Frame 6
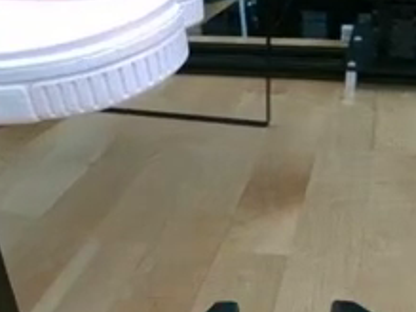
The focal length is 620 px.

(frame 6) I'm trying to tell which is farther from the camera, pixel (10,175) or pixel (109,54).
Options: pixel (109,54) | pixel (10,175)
pixel (10,175)
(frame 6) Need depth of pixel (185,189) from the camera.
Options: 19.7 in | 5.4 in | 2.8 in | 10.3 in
19.7 in
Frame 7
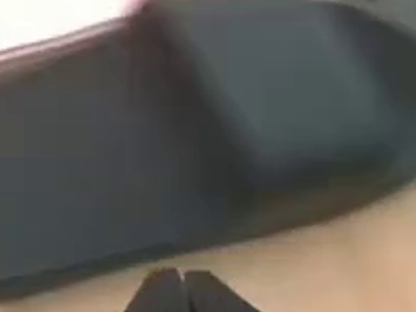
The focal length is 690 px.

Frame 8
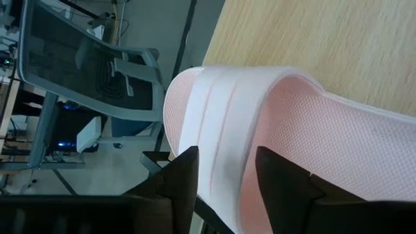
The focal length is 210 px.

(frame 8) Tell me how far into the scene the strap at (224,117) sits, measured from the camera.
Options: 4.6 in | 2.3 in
4.6 in
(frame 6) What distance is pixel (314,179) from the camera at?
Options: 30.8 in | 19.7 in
19.7 in
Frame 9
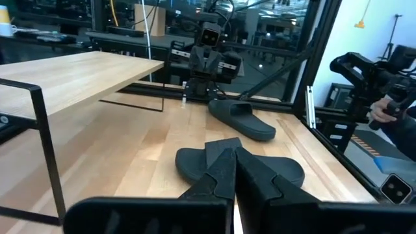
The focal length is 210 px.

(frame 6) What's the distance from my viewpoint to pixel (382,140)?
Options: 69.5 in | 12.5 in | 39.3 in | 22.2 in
22.2 in
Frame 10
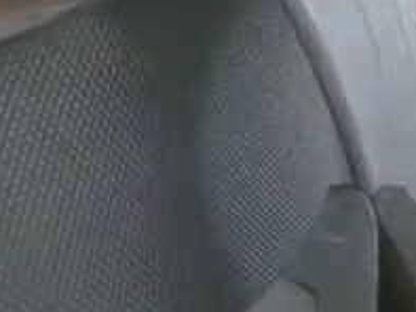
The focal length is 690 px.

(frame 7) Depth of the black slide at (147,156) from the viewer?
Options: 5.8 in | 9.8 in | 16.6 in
9.8 in
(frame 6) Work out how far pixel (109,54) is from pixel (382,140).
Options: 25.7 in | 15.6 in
15.6 in
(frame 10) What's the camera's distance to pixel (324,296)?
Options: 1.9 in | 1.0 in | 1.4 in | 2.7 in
2.7 in
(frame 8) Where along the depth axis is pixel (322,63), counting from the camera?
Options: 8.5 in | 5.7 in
5.7 in
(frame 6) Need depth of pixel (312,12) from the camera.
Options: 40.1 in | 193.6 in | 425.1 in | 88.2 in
40.1 in
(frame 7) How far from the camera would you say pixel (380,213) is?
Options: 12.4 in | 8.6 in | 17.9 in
17.9 in
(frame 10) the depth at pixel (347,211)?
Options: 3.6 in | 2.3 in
3.6 in
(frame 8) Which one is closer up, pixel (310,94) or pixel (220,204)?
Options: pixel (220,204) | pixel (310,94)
pixel (220,204)
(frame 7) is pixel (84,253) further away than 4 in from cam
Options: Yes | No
Yes
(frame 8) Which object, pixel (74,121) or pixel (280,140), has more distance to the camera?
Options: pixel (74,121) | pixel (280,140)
pixel (74,121)
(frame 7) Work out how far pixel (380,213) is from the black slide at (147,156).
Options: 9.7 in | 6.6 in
9.7 in
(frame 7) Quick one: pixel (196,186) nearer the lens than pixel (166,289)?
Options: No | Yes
No
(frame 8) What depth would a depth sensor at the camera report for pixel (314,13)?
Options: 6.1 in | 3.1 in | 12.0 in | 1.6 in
6.1 in
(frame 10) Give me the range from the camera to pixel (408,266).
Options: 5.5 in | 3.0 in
3.0 in
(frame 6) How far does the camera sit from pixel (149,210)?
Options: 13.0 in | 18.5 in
18.5 in
